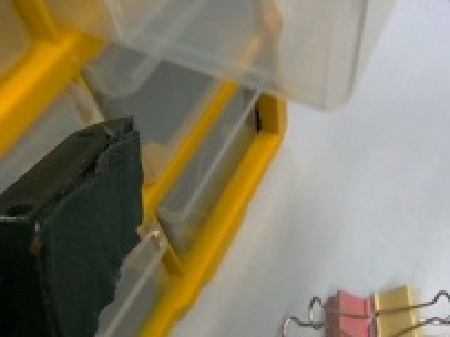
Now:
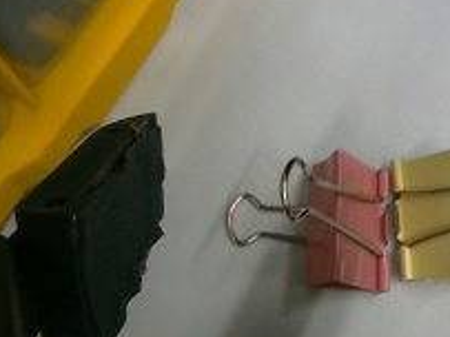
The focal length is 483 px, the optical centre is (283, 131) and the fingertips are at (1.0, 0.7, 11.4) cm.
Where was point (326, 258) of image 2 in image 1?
out of view
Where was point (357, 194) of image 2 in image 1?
[353, 314]
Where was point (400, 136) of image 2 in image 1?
[376, 279]
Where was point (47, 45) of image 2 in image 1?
[188, 240]
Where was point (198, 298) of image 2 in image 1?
out of view
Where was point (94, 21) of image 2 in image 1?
[208, 225]
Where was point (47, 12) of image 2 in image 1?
[188, 224]
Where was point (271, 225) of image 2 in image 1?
[306, 333]
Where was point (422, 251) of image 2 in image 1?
out of view
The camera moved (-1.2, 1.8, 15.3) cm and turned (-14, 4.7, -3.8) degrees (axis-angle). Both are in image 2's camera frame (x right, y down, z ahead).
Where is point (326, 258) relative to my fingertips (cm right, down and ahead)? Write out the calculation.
Same point in image 1: out of view, so can't triangulate
Estimated depth ≈ 14.7 cm
Right of the camera = (x − centre x) × depth / focal length = (326 − 283) × 14.7 / 483 = 1.3 cm
Down from the camera = (y − centre y) × depth / focal length = (258 − 131) × 14.7 / 483 = 3.9 cm
Offset = (right, down, depth) − fingertips = (1.3, 3.9, 14.7) − (1.0, 0.7, 11.4) = (0.3, 3.2, 3.3) cm
If I closed now, would that point be between the fingertips? no
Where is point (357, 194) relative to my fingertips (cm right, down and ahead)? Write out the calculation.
Same point in image 1: (353, 314)
Lens distortion: small
Corrected for the turn = (353, 314) rotated by (14, -4.7, 3.8) degrees = (302, 190)
Parallax in x = 302 − 357 = -55 px
Pixels from centre = 302 − 283 = 19 px
Depth = (focal length × move right − pixels from centre × move ahead) / parallax = (483 × (-1.2) − 19 × 15.3) / (-55) = (-579.6 − 290.7) / (-55) = -870.3 / (-55) = 15.8 cm
Right of the camera = (x − centre x) × depth / focal length = (357 − 283) × 15.8 / 483 = 2.4 cm
Down from the camera = (y − centre y) × depth / focal length = (194 − 131) × 15.8 / 483 = 2.1 cm
Offset = (right, down, depth) − fingertips = (2.4, 2.1, 15.8) − (1.0, 0.7, 11.4) = (1.4, 1.4, 4.4) cm
If I closed now, would that point be between the fingertips? no
